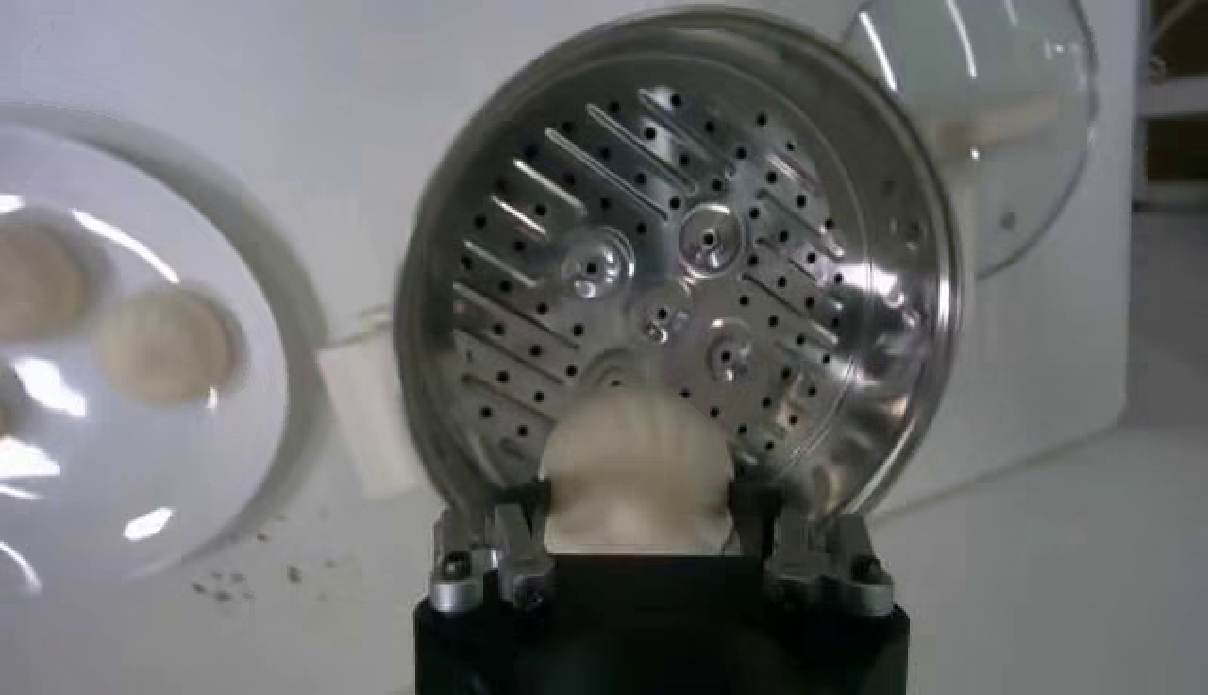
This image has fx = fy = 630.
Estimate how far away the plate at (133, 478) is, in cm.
45.6
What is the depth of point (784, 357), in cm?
39.0
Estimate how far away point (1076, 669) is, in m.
0.44
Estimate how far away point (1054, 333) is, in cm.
62.5
